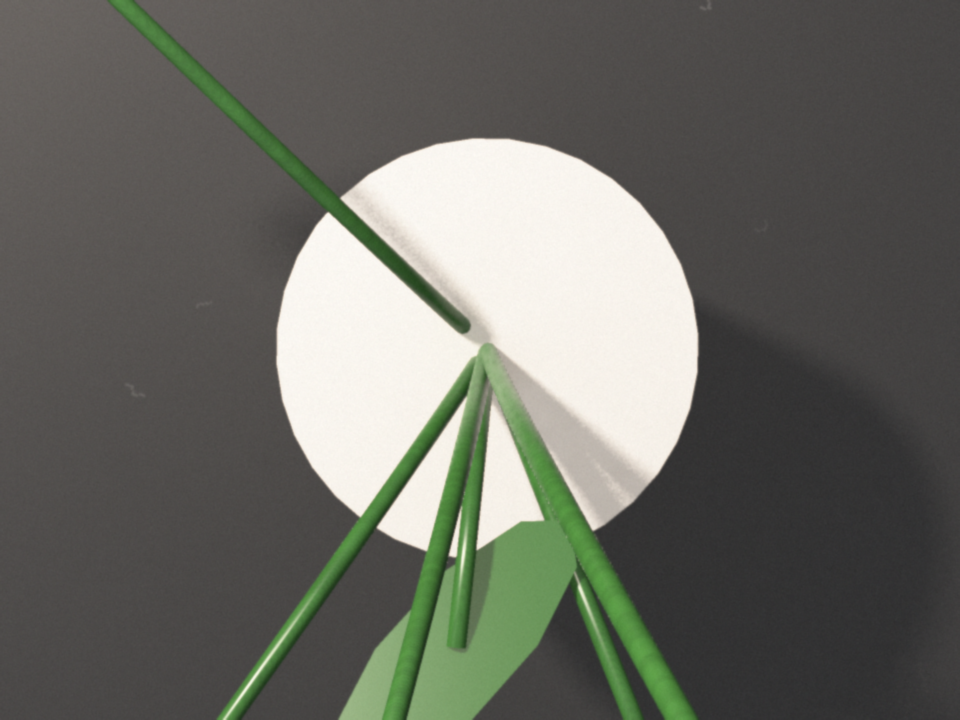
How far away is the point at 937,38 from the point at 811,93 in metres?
0.04

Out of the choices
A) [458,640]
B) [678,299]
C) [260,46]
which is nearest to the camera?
[458,640]

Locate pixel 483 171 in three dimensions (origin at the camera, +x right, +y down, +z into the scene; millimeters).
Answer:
(1, -42, 597)

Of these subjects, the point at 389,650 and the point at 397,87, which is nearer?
the point at 389,650

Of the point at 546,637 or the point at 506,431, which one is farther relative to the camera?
the point at 546,637

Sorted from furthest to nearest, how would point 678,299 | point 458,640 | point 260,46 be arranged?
point 260,46 > point 678,299 > point 458,640

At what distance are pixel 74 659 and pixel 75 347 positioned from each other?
0.260 ft

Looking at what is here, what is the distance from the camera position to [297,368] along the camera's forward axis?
23.55 inches

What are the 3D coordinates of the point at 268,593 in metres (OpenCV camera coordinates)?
(-0.054, 0.059, 0.684)

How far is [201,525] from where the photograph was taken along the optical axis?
2.242 feet

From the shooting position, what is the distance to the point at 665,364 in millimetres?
598

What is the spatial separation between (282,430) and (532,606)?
156mm

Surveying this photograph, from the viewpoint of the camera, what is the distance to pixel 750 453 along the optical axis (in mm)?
683

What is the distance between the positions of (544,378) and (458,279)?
0.03 m

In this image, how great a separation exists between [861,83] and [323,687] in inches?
8.05

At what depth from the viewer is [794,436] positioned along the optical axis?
2.240 ft

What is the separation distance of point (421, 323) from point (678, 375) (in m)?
0.06

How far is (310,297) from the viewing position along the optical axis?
59.8 centimetres

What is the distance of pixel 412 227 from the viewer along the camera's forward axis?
0.60 m

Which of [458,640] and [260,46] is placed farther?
[260,46]

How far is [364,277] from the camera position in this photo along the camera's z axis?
59.8cm

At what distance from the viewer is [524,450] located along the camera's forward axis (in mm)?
445

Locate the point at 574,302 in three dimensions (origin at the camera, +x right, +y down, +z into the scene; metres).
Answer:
(0.021, -0.013, 0.598)
